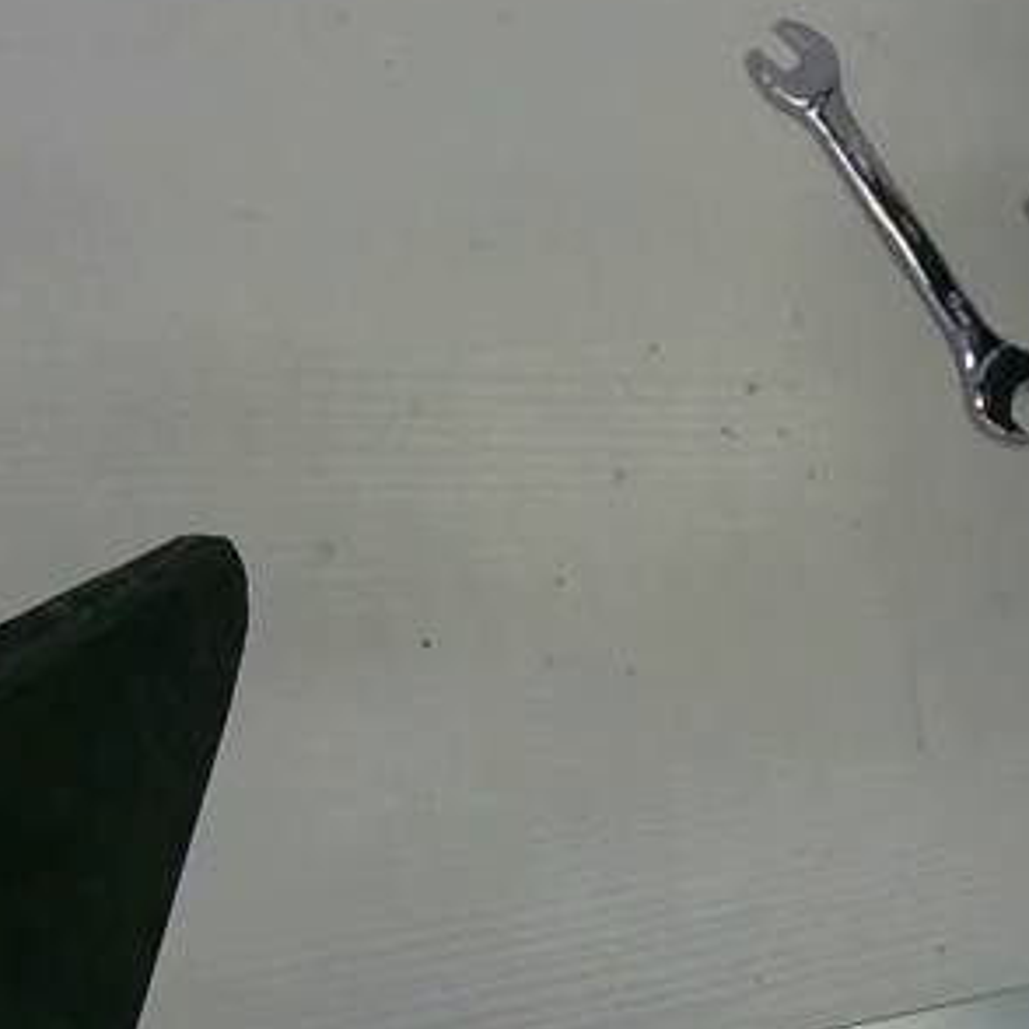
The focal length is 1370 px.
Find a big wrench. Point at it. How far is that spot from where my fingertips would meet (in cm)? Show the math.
Where the fingertips would meet: at (647, 565), depth ~ 14.9 cm
Big wrench: at (999, 369), depth ~ 43.3 cm
Ahead = object depth - fingertip depth = 43.3 - 14.9 = 28.4 cm
Right of the fingertips ~ 10.0 cm
Down from the fingertips ~ -3.1 cm
Distance = sqrt(ahead**2 + right**2 + down**2) = sqrt(28.4**2 + 10.0**2 + (-3.1)**2) = 30.3 cm
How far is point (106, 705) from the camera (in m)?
0.117
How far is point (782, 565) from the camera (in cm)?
40.0
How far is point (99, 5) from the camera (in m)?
0.368
